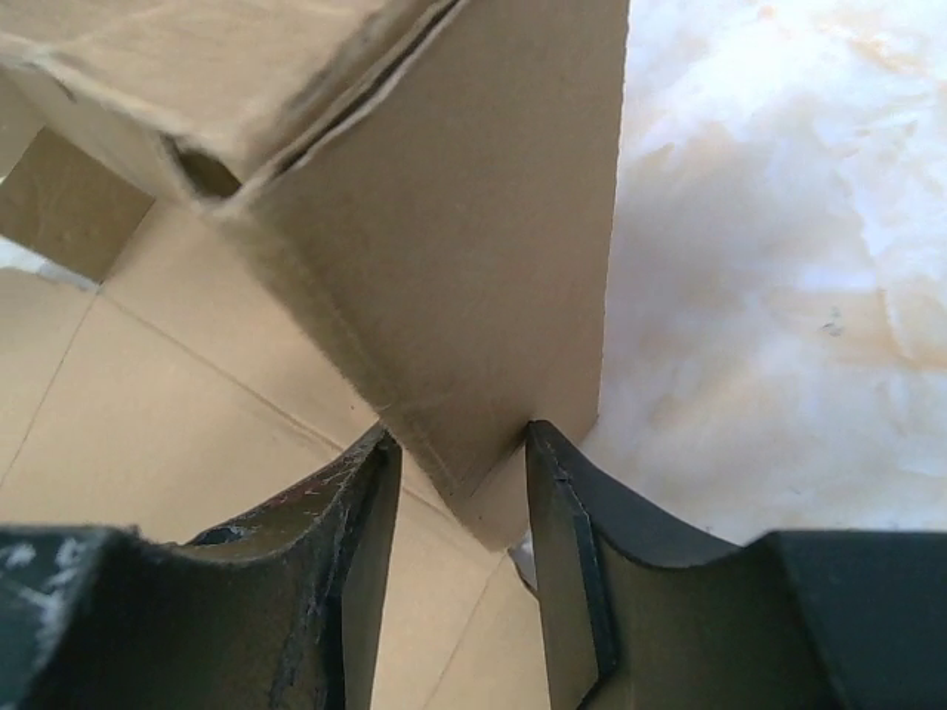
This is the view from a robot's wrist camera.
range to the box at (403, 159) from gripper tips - 0.095 m
